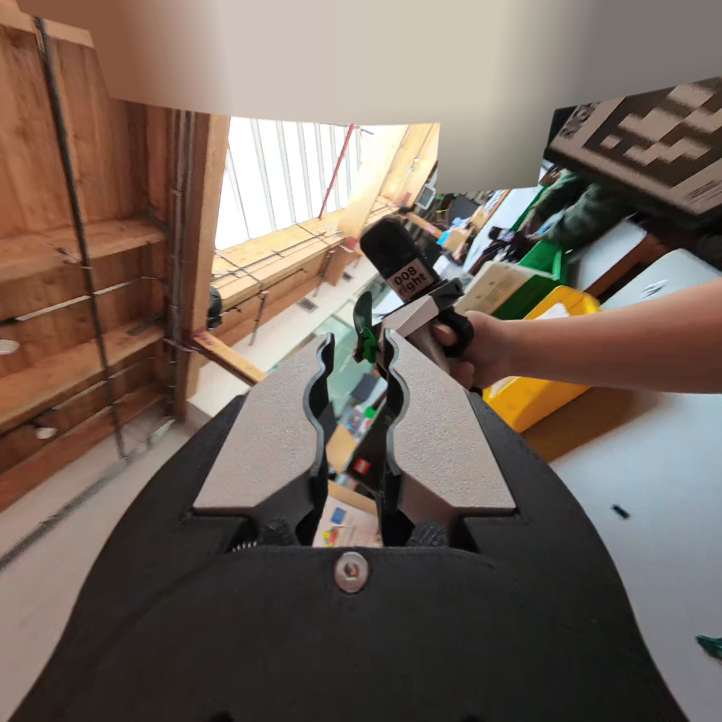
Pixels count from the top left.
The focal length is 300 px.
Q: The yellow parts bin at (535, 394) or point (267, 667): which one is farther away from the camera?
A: the yellow parts bin at (535, 394)
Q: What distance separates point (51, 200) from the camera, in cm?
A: 209.2 centimeters
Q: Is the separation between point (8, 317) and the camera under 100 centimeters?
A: no
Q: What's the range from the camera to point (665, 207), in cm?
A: 50.5 centimeters
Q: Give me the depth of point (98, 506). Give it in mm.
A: 3687 millimeters
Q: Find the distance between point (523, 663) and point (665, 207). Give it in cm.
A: 73.5 centimeters
